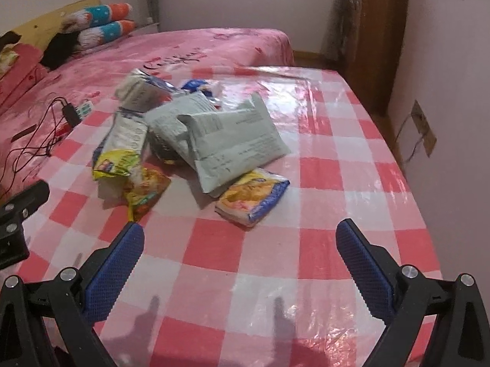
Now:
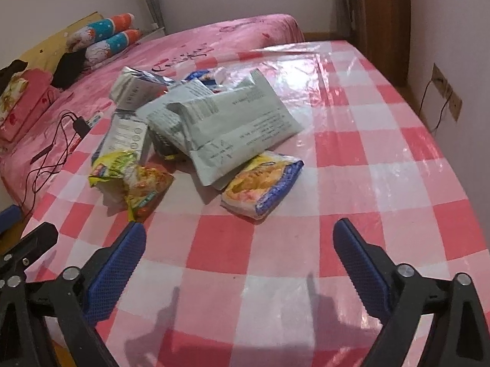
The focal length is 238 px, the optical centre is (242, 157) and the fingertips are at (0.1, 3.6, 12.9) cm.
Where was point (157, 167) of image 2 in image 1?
[156, 169]
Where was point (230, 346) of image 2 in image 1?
[221, 333]
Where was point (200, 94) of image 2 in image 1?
[205, 108]
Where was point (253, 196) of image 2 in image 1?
[246, 206]
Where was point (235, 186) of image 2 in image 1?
[230, 196]
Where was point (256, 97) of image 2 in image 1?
[255, 120]
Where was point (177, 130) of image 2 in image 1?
[182, 138]
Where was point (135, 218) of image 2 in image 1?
[134, 216]
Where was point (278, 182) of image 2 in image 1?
[267, 197]
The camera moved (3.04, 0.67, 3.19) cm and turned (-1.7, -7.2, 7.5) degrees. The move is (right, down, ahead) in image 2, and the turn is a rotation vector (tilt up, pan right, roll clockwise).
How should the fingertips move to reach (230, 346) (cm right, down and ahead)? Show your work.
Match in image 1: (221, 333)
Lens distortion: too large to triangulate
Depth by eye: about 12.8 cm
Right of the camera: about -0.8 cm
Down from the camera: about 13.4 cm
From the fingertips = (right, down, depth) - fingertips = (-0.8, 13.4, 12.8) - (0.1, 3.6, 12.9) = (-0.9, 9.8, -0.1) cm
Between the fingers? no
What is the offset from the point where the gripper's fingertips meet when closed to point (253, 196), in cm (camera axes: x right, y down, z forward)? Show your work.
Match in image 1: (246, 206)
Lens distortion: small
Corrected for the turn = (246, 206) rotated by (1.7, 7.2, -7.5) degrees = (282, 196)
Shift in x = 282 - 253 = 29 px
Pixels from centre = 282 - 242 = 40 px
Depth = (focal length * move right - pixels from centre * move ahead) / shift = (238 * 3.04 - 40 * 3.19) / 29 = (723.52 - 127.6) / 29 = 595.92 / 29 = 20.5 cm
Right of the camera = (x - centre x) * depth / focal length = (253 - 242) * 20.5 / 238 = 0.9 cm
Down from the camera = (y - centre y) * depth / focal length = (196 - 157) * 20.5 / 238 = 3.4 cm
From the fingertips = (right, down, depth) - fingertips = (0.9, 3.4, 20.5) - (0.1, 3.6, 12.9) = (0.8, -0.2, 7.6) cm
Between the fingers? no
